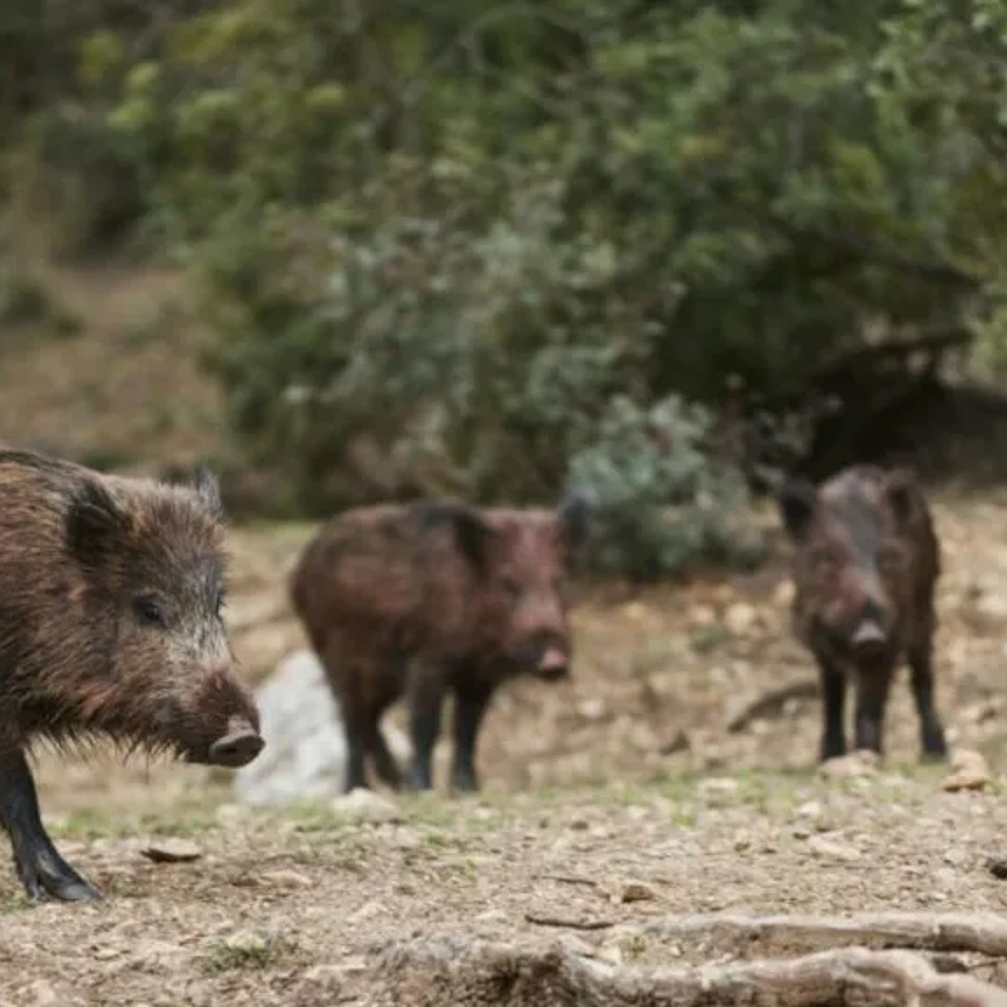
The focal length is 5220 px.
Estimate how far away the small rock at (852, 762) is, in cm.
2066.4
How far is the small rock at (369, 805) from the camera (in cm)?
1804.7
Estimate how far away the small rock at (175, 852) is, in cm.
1539.1
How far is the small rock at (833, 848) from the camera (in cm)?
1465.6
